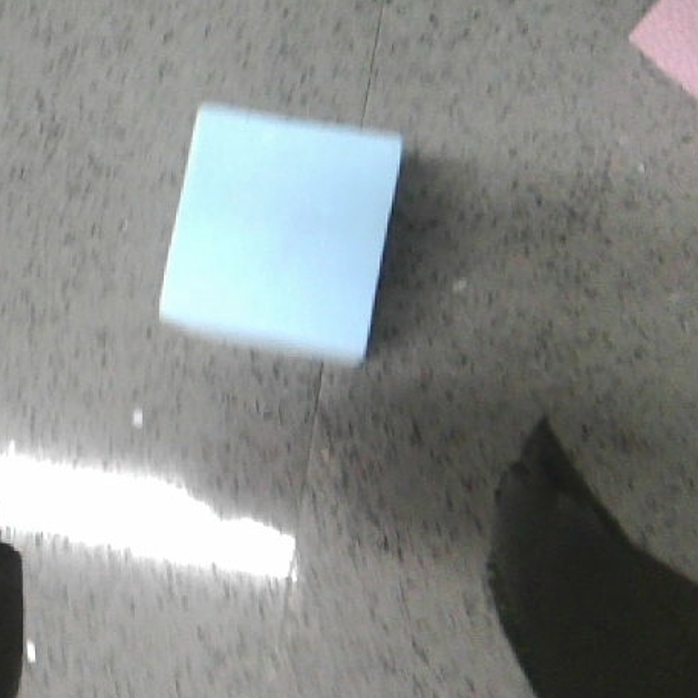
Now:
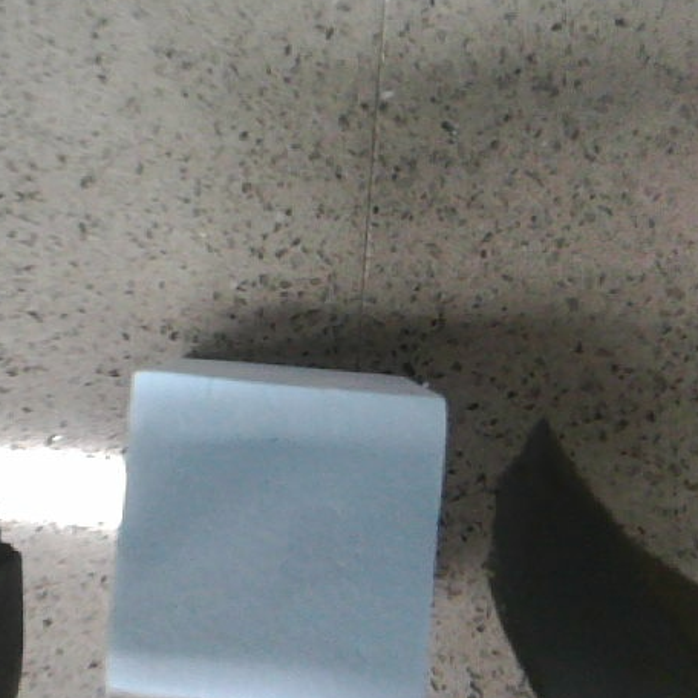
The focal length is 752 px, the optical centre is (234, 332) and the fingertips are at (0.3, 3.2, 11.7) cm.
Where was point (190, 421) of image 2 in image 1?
[231, 145]
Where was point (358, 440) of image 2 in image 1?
[342, 163]
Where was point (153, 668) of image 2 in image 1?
[192, 305]
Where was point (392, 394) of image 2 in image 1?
[366, 135]
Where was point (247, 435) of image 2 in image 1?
[268, 156]
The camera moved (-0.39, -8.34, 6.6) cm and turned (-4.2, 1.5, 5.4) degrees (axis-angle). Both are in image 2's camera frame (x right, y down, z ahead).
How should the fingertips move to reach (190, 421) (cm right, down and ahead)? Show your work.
Match in image 1: (231, 145)
Lens distortion: small
With the camera's turn undone = (231, 145) rotated by (4.2, -1.5, -5.4) degrees = (190, 87)
Disparity in y = 87 - 421 = -334 px
Pixels from centre = 87 - 332 = -245 px
Depth = (focal length · move down - pixels from centre · move ahead) / disparity = (752 · (-8.34) - (-245) · 6.6) / (-334) = (-6271.68 - (-1617)) / (-334) = -4654.68 / (-334) = 13.9 cm
Right of the camera = (x - centre x) · depth / focal length = (190 - 234) · 13.9 / 752 = -0.8 cm
Down from the camera = (y - centre y) · depth / focal length = (421 - 332) · 13.9 / 752 = 1.6 cm
From the fingertips = (right, down, depth) - fingertips = (-0.8, 1.6, 13.9) - (0.3, 3.2, 11.7) = (-1.1, -1.6, 2.2) cm
Between the fingers? no
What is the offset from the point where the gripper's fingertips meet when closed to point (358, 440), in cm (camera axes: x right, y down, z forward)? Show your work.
Match in image 1: (342, 163)
Lens distortion: small
With the camera's turn undone = (342, 163) rotated by (4.2, -1.5, -5.4) degrees = (305, 96)
Disparity in y = 96 - 440 = -344 px
Pixels from centre = 96 - 332 = -236 px
Depth = (focal length · move down - pixels from centre · move ahead) / disparity = (752 · (-8.34) - (-236) · 6.6) / (-344) = (-6271.68 - (-1557.6)) / (-344) = -4714.08 / (-344) = 13.7 cm
Right of the camera = (x - centre x) · depth / focal length = (358 - 234) · 13.7 / 752 = 2.3 cm
Down from the camera = (y - centre y) · depth / focal length = (440 - 332) · 13.7 / 752 = 2.0 cm
From the fingertips = (right, down, depth) - fingertips = (2.3, 2.0, 13.7) - (0.3, 3.2, 11.7) = (2.0, -1.2, 2.0) cm
Between the fingers? no
